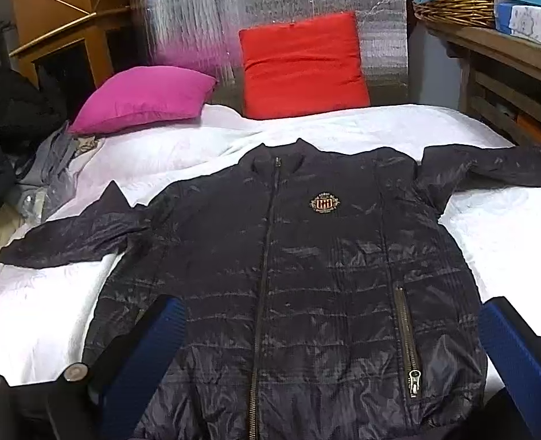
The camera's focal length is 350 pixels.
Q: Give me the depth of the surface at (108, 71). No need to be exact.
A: roughly 108 cm
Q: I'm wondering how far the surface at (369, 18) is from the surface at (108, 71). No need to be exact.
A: roughly 94 cm
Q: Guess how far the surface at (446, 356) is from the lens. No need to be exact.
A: roughly 32 cm
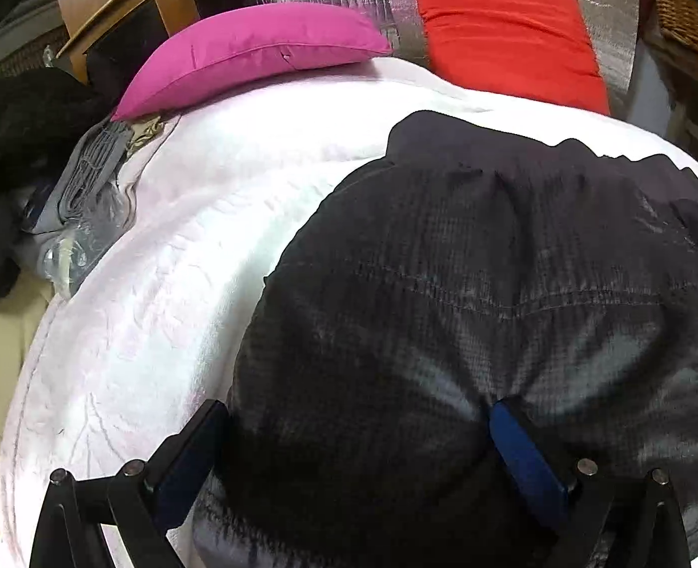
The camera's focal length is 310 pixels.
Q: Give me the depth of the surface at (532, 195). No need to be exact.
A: roughly 15 cm
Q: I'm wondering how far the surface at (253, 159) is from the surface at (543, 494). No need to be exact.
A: roughly 41 cm
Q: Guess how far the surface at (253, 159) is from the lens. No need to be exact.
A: roughly 36 cm
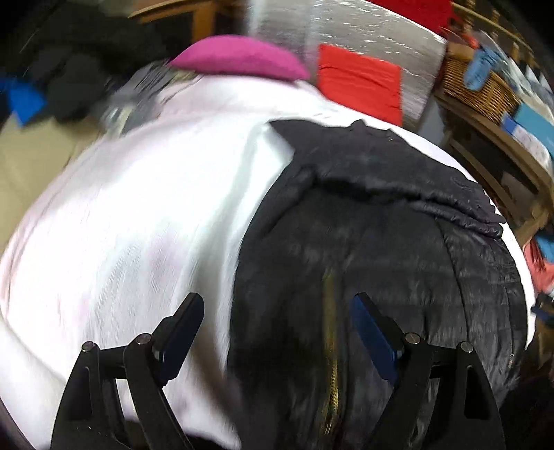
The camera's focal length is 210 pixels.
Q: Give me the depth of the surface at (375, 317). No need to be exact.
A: roughly 8 cm
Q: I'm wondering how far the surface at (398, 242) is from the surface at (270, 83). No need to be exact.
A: roughly 55 cm
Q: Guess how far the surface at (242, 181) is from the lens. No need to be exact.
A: roughly 26 cm
